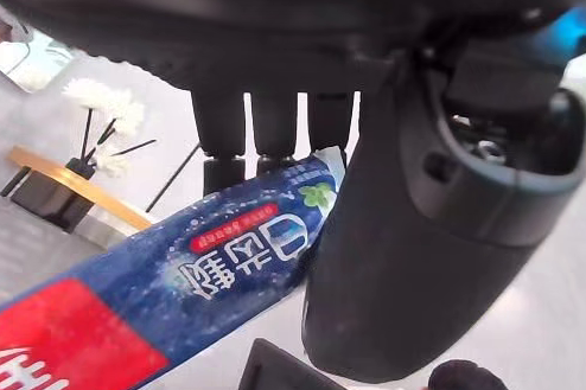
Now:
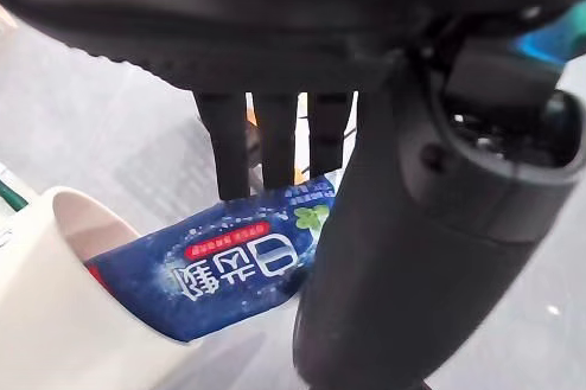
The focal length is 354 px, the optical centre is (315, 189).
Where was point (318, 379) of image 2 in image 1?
on the gripper
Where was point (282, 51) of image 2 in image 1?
on the gripper
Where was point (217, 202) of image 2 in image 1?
moved
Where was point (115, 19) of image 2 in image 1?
on the gripper
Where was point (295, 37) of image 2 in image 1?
on the gripper
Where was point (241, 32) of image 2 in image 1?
on the gripper
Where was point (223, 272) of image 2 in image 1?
on the gripper
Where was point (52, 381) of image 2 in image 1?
hidden
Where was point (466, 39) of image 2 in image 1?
on the gripper
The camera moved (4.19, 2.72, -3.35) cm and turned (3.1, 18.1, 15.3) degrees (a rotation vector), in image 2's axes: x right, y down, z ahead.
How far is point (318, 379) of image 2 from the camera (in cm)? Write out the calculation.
Match in image 1: it moves with the camera, so can't triangulate
Depth by eye ≈ 8.7 cm
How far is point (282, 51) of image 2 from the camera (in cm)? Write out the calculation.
Match in image 1: it moves with the camera, so can't triangulate
Depth by eye ≈ 5.1 cm
